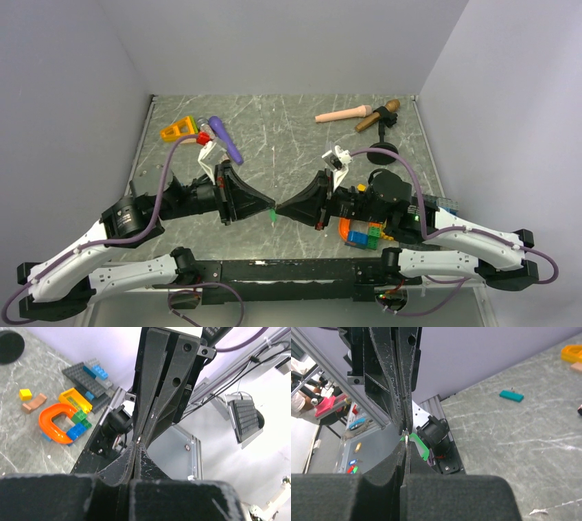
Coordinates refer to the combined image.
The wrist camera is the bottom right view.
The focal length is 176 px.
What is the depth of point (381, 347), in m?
0.14
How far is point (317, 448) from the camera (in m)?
2.72
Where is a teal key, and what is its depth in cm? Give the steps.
Pixel: (511, 395)
Edge pixels: (500, 392), (522, 399)
Apparent size = √((522 − 500)² + (399 − 392)²) = 23 px
True size ≈ 7.6 cm
Distance from the camera = focal length × true size ÷ apparent size = 176 × 7.6 ÷ 23 = 58.2 cm
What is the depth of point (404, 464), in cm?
9.6
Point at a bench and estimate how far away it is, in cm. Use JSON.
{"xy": [521, 448], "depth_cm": 48.8}
